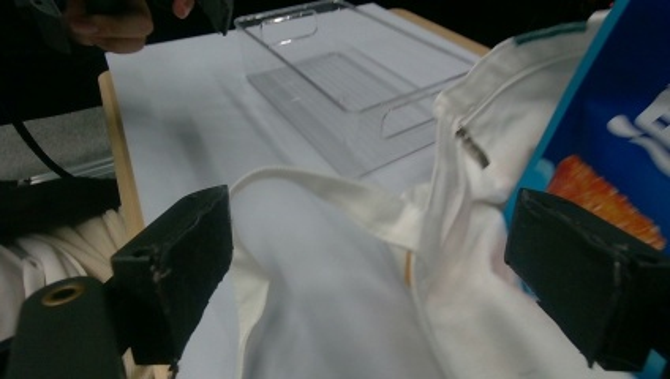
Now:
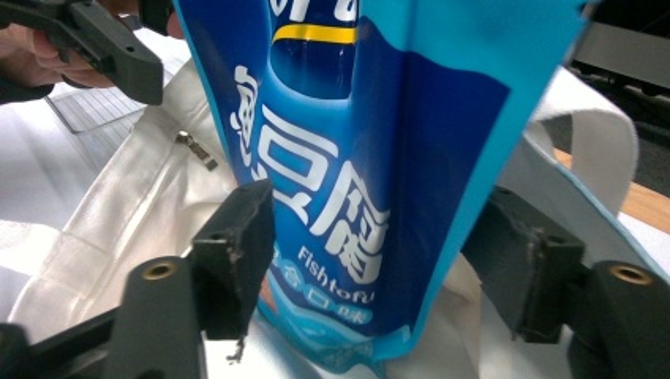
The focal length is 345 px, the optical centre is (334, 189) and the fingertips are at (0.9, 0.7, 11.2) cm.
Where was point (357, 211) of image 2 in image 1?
out of view
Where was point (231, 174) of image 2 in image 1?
[503, 175]
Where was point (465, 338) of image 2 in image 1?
out of view
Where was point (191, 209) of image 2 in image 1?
[470, 206]
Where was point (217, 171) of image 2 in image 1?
[488, 169]
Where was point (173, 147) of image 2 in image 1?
[455, 140]
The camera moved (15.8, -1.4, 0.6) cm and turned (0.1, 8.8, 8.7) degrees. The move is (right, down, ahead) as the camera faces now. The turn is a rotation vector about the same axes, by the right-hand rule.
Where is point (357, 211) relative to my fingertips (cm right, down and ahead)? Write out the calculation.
Match in image 1: out of view, so can't triangulate
Estimated depth ~ 11.7 cm
Right of the camera = (x - centre x) * depth / focal length = (357 - 334) * 11.7 / 345 = 0.8 cm
Down from the camera = (y - centre y) * depth / focal length = (211 - 189) * 11.7 / 345 = 0.7 cm
From the fingertips = (right, down, depth) - fingertips = (0.8, 0.7, 11.7) - (0.9, 0.7, 11.2) = (-0.1, 0.0, 0.5) cm
Between the fingers? yes
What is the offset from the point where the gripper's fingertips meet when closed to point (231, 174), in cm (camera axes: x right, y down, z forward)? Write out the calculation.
Match in image 1: (503, 175)
Lens distortion: small
Without the rotation = (503, 175) rotated by (-0.1, -8.8, -8.7) degrees = (438, 156)
Parallax in x = 438 - 231 = 207 px
Pixels from centre = 438 - 334 = 104 px
Depth = (focal length * move right - pixels from centre * move ahead) / parallax = (345 * 15.8 - 104 * 0.6) / 207 = (5451 - 62.4) / 207 = 5388.6 / 207 = 26.0 cm
Right of the camera = (x - centre x) * depth / focal length = (231 - 334) * 26.0 / 345 = -7.8 cm
Down from the camera = (y - centre y) * depth / focal length = (174 - 189) * 26.0 / 345 = -1.1 cm
From the fingertips = (right, down, depth) - fingertips = (-7.8, -1.1, 26.0) - (0.9, 0.7, 11.2) = (-8.7, -1.8, 14.8) cm
Between the fingers? no
